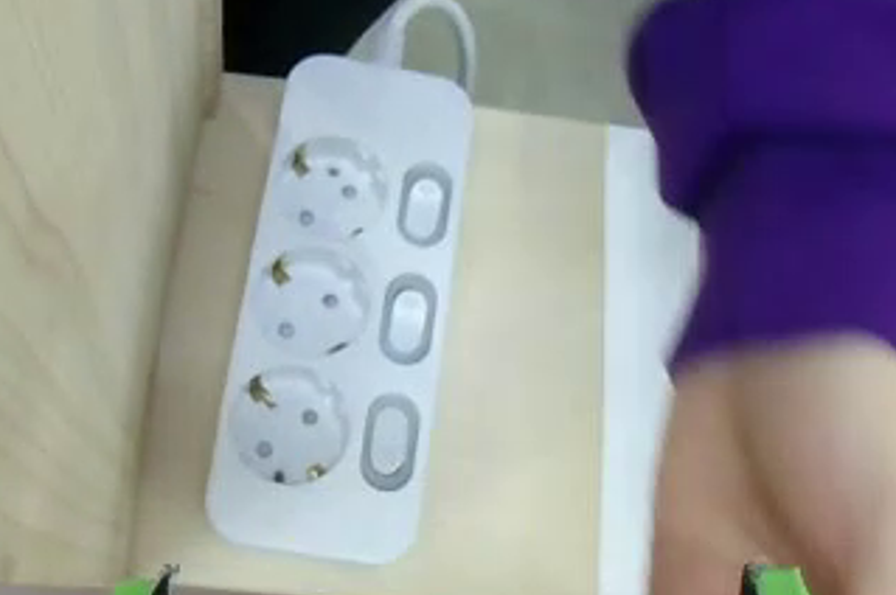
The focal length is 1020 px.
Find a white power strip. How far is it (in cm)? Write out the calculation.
Pixel: (327, 422)
Endpoints: (246, 293), (448, 327)
Apparent size = √((448 − 246)² + (327 − 293)²) = 205 px
Physical size ≈ 7.0 cm
Depth = focal length × physical size ÷ apparent size = 1020 × 7.0 ÷ 205 = 34.8 cm
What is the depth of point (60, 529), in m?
0.226
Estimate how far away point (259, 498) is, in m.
0.314
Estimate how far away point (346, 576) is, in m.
0.353
